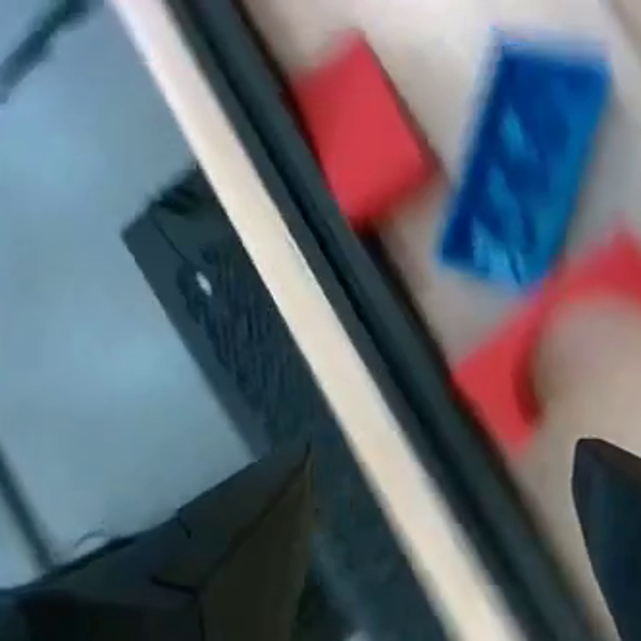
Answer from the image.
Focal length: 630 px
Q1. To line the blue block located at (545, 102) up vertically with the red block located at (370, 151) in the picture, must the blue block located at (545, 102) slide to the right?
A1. no

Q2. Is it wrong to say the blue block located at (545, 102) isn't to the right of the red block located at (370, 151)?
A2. yes

